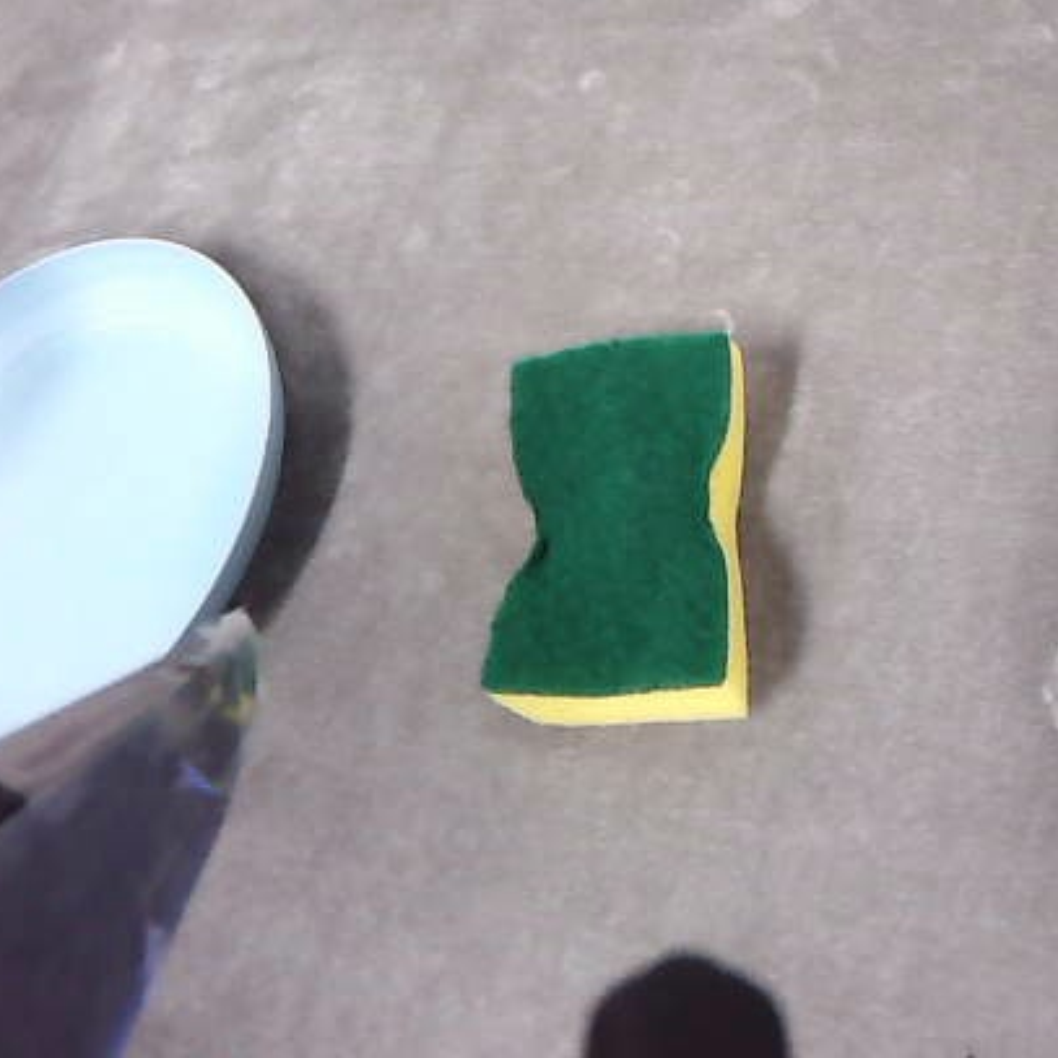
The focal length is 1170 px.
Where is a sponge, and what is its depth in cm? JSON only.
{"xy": [617, 521], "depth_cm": 30.4}
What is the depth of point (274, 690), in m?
0.362
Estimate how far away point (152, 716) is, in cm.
10.5
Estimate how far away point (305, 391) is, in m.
0.410
